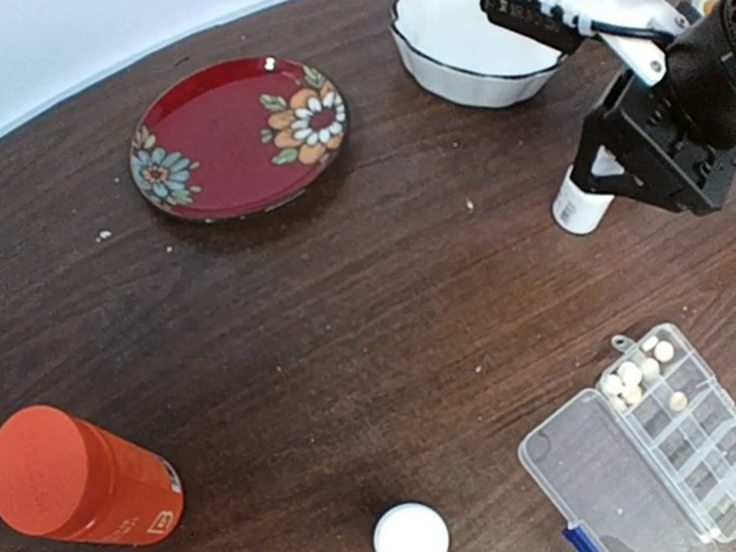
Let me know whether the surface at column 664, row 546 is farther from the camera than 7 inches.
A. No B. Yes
B

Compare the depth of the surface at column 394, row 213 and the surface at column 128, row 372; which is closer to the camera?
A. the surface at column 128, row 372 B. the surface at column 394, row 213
A

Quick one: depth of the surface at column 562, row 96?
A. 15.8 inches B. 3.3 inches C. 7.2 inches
A

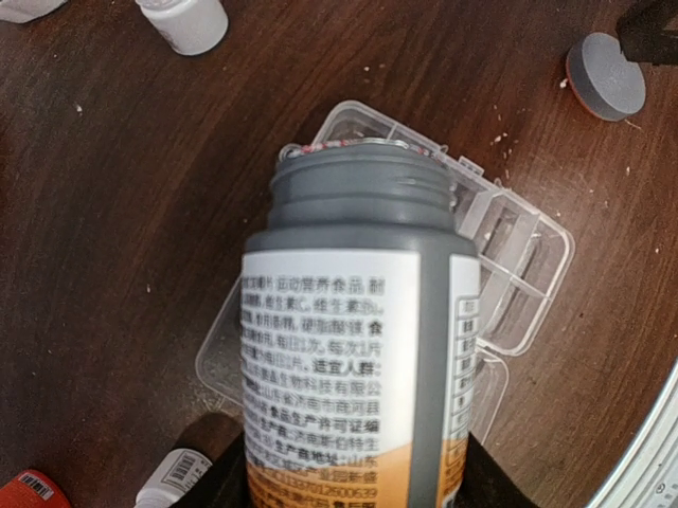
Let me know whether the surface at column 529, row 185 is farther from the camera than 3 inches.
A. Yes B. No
A

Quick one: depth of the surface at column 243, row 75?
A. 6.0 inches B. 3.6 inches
A

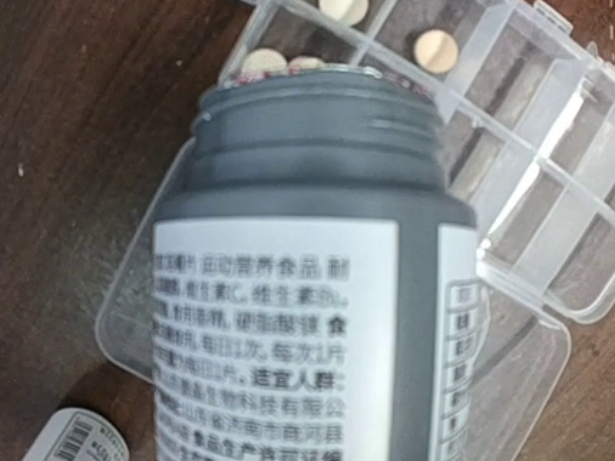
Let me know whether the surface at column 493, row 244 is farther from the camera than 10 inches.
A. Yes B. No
B

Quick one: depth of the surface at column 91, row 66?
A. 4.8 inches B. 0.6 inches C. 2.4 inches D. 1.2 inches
A

